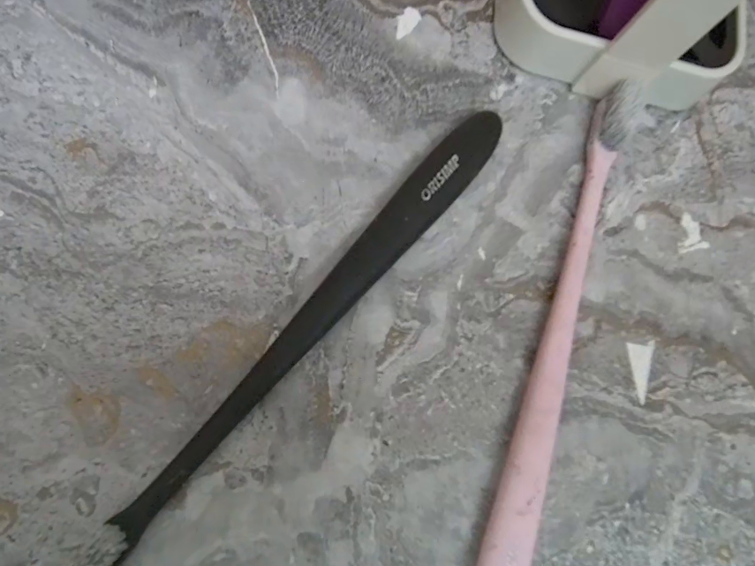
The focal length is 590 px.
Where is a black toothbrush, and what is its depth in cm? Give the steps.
Location: (432, 187)
Edges: (119, 529), (497, 116)
Apparent size = √((497 - 119)² + (529 - 116)²) = 560 px
Actual size ≈ 16.2 cm
Distance = focal length × actual size / apparent size = 590 × 16.2 / 560 = 17.1 cm
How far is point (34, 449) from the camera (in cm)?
16.2
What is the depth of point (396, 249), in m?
0.18
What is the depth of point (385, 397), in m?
0.18
